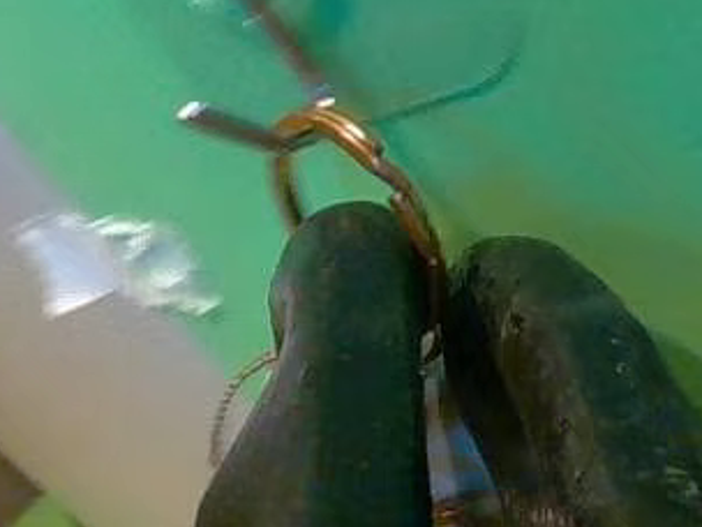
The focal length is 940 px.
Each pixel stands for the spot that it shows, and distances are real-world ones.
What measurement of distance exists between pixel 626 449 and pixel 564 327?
1.6 cm

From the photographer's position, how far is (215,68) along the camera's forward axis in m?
0.11

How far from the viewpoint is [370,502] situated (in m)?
0.06

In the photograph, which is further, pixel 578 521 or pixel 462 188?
pixel 462 188

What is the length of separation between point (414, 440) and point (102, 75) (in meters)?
0.08

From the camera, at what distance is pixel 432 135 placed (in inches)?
3.66

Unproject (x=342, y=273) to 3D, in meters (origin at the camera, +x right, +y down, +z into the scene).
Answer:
(-0.001, 0.001, 0.089)

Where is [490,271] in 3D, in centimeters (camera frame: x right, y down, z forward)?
(1.4, 0.1, 9.1)

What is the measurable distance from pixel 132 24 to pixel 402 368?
62 mm

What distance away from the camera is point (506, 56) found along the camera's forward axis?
83mm

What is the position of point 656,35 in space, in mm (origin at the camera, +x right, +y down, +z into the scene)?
(24, -18, 73)

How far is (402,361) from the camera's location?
77 mm

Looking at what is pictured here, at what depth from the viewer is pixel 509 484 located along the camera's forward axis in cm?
8.4

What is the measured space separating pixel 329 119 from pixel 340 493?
47 mm

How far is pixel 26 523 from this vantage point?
1.08 metres

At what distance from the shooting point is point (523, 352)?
8.1cm

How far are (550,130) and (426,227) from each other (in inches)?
0.85

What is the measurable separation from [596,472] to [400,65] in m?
0.04

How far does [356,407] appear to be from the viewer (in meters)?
0.07

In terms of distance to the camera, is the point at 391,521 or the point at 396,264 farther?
the point at 396,264
